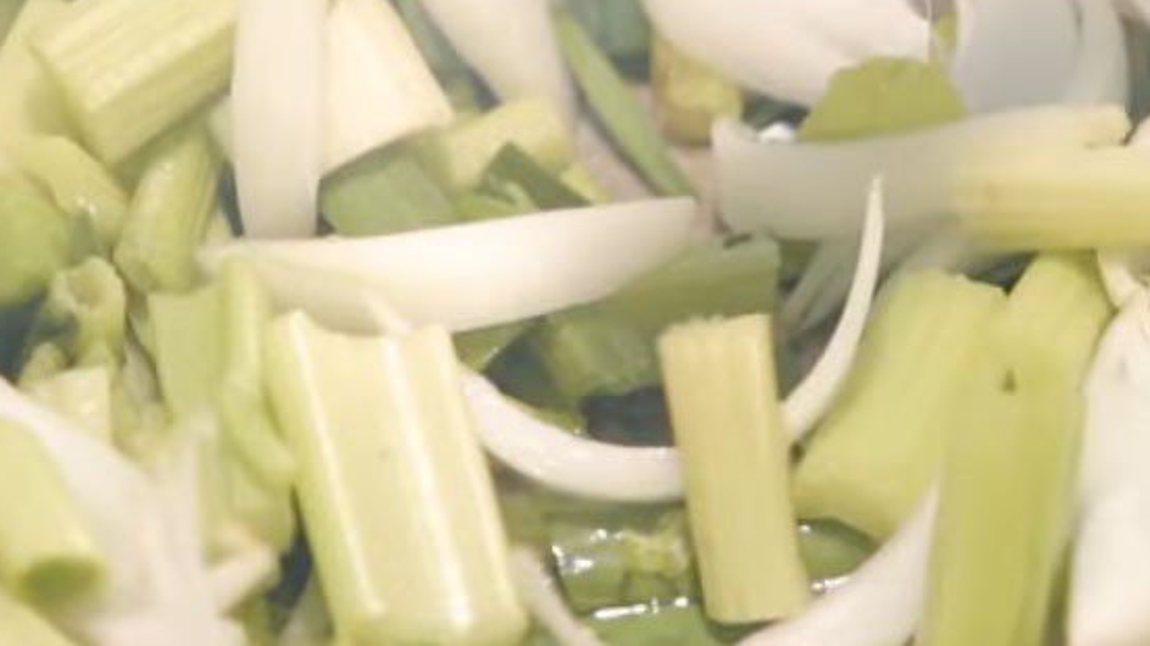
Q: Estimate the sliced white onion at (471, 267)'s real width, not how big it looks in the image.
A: 10 mm
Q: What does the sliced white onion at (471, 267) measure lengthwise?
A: 50 mm
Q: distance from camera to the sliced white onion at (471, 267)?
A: 376 mm
